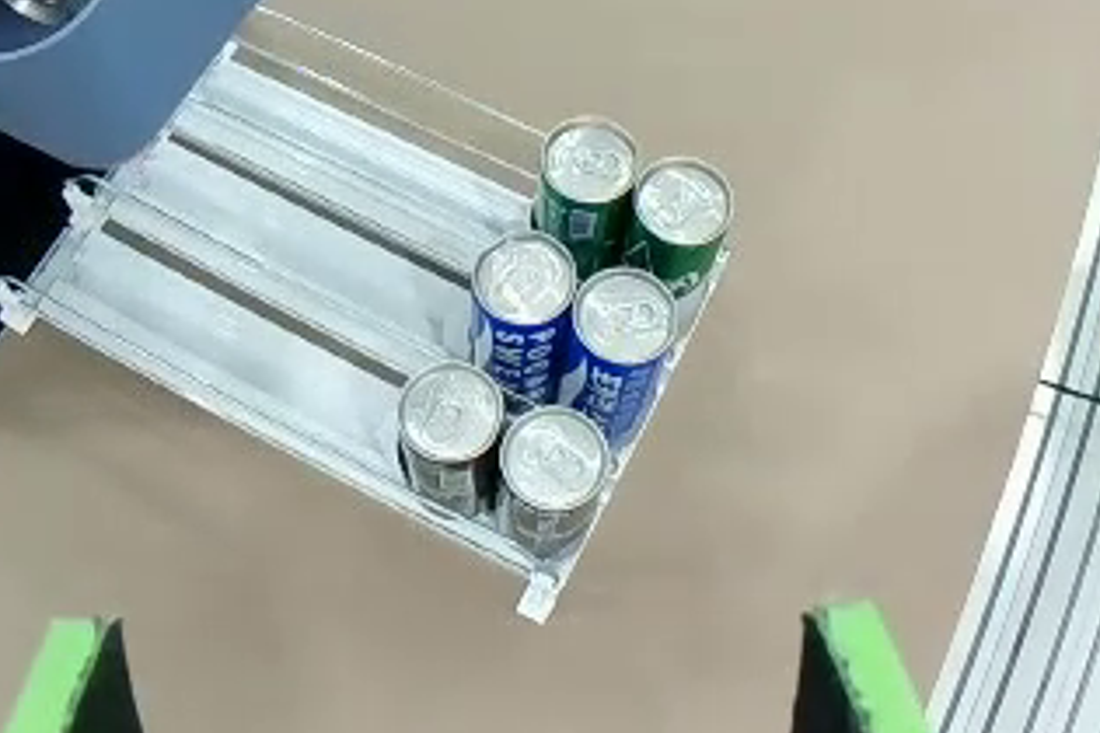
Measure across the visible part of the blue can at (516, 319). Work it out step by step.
Actual size ≈ 4.4 cm
Endpoints: (476, 319), (567, 319)
Apparent size = 567 − 476 = 91 px
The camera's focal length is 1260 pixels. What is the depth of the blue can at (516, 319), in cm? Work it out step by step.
Depth = focal length × actual size ÷ apparent size = 1260 × 4.4 ÷ 91 = 60.9 cm
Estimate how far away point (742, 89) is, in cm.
83.7
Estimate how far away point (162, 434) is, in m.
0.721
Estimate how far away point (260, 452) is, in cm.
71.7
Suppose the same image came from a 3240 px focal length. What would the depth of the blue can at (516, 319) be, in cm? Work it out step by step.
Depth = focal length × actual size ÷ apparent size = 3240 × 4.4 ÷ 91 = 156.7 cm
